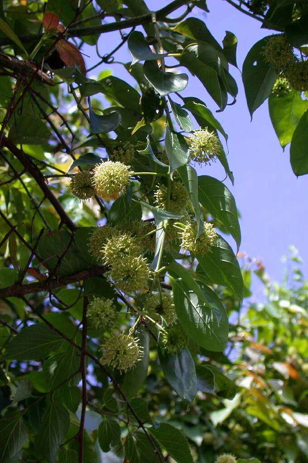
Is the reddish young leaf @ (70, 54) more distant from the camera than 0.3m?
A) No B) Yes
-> B) Yes
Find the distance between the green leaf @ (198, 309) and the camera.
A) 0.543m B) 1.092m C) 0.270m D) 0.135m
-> A) 0.543m
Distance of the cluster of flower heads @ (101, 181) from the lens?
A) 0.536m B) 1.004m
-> A) 0.536m
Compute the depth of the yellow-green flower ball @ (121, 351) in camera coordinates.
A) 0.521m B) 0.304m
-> A) 0.521m
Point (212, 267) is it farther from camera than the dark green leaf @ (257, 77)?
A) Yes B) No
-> B) No
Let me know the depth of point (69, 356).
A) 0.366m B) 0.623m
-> B) 0.623m
